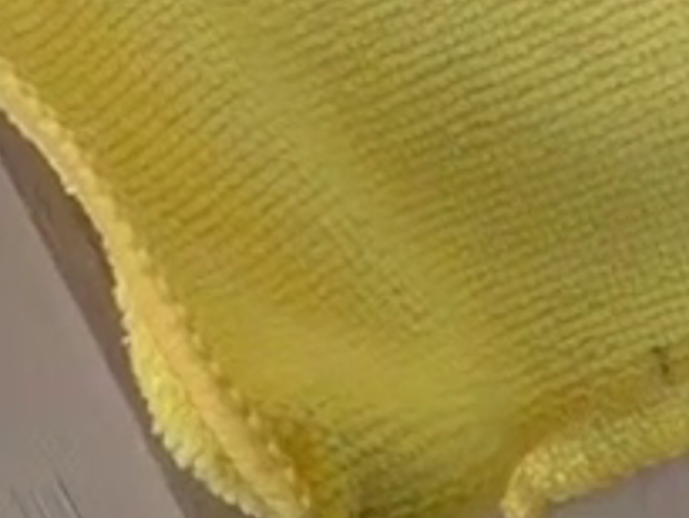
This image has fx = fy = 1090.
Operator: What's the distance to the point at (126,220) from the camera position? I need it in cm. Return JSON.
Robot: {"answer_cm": 12.1}
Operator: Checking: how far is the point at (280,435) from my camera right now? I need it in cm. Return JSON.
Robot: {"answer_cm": 11.6}
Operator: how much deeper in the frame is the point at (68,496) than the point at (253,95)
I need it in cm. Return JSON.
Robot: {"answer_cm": 3.4}
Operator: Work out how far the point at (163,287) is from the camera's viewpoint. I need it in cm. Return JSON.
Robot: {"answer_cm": 11.9}
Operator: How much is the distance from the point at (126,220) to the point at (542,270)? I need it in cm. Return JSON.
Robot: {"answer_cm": 5.0}
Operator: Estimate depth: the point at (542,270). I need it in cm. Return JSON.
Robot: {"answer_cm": 13.3}
